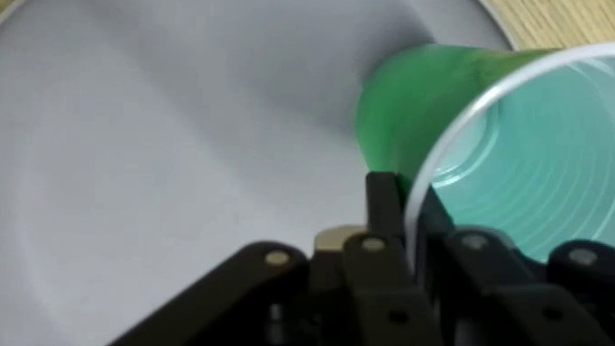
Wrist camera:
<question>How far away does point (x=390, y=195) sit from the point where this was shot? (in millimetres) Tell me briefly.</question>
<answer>The range from the camera to point (x=390, y=195) is 154 mm.</answer>
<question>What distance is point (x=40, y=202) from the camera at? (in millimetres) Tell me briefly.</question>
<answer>In camera coordinates, point (x=40, y=202) has a depth of 267 mm.</answer>
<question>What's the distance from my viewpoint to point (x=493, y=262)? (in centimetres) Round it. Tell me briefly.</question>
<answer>From the lens, point (x=493, y=262) is about 13 cm away.</answer>
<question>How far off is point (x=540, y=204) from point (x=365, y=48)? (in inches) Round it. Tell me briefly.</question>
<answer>Point (x=365, y=48) and point (x=540, y=204) sit about 4 in from each other.</answer>
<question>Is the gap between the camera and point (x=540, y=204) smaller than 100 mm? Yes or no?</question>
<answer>No</answer>
